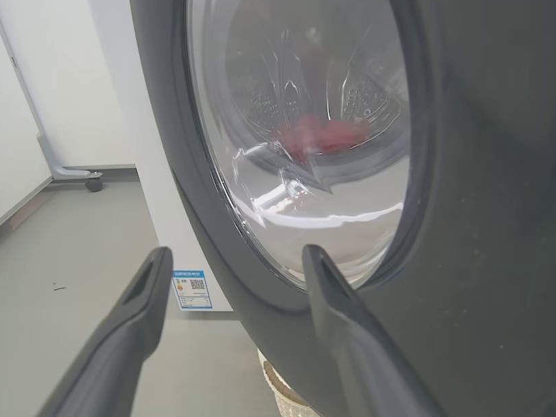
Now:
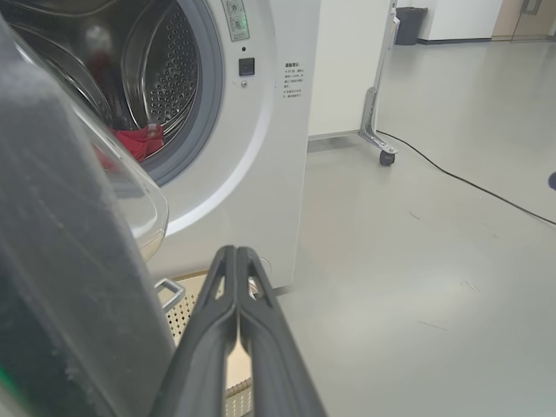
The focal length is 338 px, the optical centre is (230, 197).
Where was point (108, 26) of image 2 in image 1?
[322, 26]
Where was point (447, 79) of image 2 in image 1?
out of view
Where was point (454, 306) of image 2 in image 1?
out of view
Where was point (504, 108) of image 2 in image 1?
out of view
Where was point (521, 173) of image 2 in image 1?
out of view
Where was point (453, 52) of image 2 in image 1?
out of view
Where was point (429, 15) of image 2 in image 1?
out of view
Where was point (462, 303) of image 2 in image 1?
out of view
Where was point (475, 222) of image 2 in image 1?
out of view
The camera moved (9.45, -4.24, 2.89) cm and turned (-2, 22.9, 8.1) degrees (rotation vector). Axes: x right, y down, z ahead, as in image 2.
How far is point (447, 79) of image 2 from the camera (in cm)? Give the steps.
Match in image 1: out of view, so can't triangulate
Depth ≈ 205.5 cm
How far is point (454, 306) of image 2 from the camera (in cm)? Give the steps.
Match in image 1: out of view, so can't triangulate
Depth ≈ 65.5 cm
